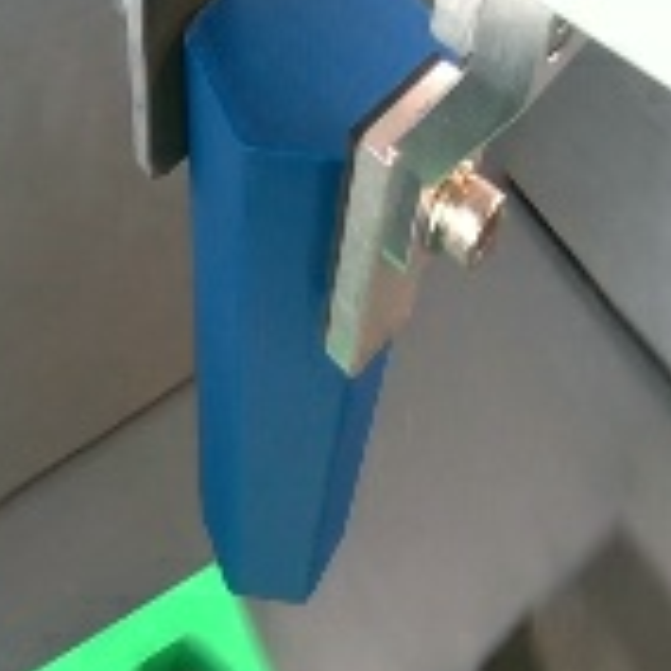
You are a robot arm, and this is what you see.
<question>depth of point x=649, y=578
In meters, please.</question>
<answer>0.448 meters</answer>
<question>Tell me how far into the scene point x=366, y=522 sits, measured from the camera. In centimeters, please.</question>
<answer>46.6 centimeters</answer>
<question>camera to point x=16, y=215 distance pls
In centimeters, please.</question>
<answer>40.3 centimeters</answer>
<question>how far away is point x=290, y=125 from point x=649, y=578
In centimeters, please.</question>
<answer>38.7 centimeters</answer>
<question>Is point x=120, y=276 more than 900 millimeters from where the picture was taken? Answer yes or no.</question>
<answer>no</answer>
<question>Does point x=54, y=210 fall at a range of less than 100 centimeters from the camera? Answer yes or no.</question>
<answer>yes</answer>
